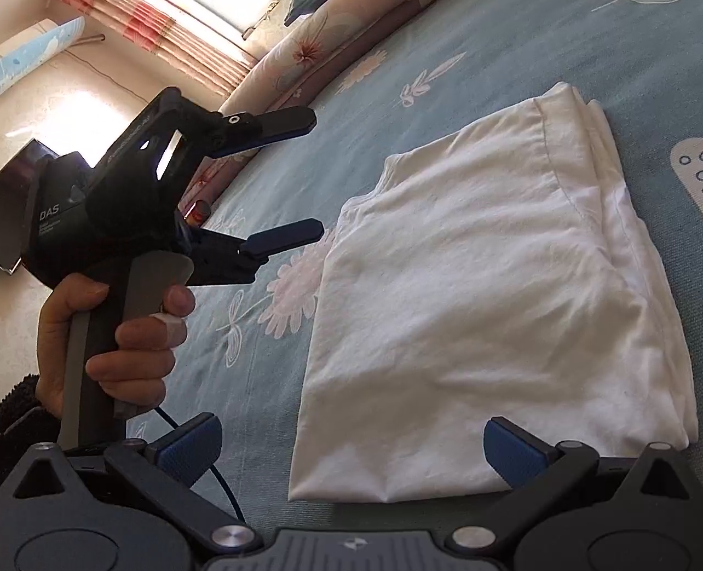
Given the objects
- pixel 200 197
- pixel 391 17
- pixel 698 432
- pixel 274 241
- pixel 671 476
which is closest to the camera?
pixel 671 476

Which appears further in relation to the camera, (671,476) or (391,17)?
(391,17)

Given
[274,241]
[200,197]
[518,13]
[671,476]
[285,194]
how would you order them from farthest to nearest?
[200,197] → [285,194] → [518,13] → [274,241] → [671,476]

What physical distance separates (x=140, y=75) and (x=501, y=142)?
10.298 feet

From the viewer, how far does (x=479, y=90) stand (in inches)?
14.36

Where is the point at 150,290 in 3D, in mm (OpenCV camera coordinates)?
(-111, 1, 206)

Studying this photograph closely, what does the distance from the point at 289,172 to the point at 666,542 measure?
757 mm

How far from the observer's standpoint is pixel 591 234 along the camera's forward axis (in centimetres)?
16.0

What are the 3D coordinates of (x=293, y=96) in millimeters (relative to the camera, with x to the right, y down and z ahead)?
(-161, -533, 1051)

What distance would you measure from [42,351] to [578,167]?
1.052 feet

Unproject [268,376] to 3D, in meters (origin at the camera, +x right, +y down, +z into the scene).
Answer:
(-0.079, 0.086, 0.376)

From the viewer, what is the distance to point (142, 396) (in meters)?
0.194

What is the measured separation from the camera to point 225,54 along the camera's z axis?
234.2 cm

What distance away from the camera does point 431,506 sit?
0.571ft

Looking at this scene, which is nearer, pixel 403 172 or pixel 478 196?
pixel 478 196

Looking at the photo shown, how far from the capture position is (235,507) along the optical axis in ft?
0.970

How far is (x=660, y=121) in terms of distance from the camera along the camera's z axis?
17.9cm

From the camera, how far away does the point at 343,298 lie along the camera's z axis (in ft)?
0.969

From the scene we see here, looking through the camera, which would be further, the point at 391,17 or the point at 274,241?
the point at 391,17

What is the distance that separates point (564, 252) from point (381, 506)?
0.160 meters

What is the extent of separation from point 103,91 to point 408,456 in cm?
302.5

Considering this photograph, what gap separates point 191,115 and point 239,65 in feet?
9.018

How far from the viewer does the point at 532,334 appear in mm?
165
